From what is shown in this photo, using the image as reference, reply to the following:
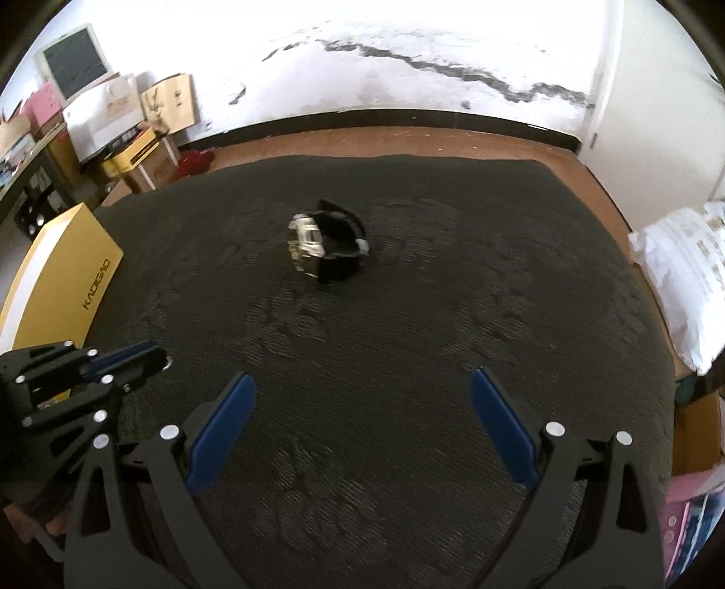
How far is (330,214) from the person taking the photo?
0.740ft

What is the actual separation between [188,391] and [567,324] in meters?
0.32

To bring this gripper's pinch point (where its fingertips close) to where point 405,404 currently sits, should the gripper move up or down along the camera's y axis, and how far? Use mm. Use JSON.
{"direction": "down", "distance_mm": 35}

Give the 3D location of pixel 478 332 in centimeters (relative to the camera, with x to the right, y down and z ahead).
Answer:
(8.6, 2.7, 19.5)

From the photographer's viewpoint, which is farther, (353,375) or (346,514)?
(353,375)

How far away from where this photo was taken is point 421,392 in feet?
0.58

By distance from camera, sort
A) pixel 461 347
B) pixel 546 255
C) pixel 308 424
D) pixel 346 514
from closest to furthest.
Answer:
pixel 346 514 < pixel 308 424 < pixel 461 347 < pixel 546 255

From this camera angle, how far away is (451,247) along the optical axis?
239 mm

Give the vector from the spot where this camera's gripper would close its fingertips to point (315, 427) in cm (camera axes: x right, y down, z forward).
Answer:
(-3.3, 5.0, 3.9)

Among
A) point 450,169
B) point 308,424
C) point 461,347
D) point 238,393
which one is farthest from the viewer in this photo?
point 450,169

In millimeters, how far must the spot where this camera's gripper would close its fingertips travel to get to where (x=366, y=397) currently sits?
57

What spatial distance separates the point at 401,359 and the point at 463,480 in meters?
0.10

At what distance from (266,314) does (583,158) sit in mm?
1811

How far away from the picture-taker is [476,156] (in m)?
1.09

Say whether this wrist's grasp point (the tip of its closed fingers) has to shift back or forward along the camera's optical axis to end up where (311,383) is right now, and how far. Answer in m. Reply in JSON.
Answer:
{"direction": "forward", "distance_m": 0.056}

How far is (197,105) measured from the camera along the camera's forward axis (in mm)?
1097

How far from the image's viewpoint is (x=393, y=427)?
16.5 cm

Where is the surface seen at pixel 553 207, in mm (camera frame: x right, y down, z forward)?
(230, -109, 267)

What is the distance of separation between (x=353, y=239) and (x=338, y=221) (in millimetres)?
23

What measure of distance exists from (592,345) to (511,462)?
186mm

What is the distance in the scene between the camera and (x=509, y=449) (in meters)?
0.07

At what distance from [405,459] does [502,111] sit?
63.66 inches

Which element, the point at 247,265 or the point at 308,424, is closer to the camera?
the point at 308,424

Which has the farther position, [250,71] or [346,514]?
[250,71]

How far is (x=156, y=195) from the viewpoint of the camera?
0.36 metres

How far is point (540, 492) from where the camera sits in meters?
0.04

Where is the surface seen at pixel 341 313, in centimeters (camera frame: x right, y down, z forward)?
(-1.7, 1.3, 21.2)
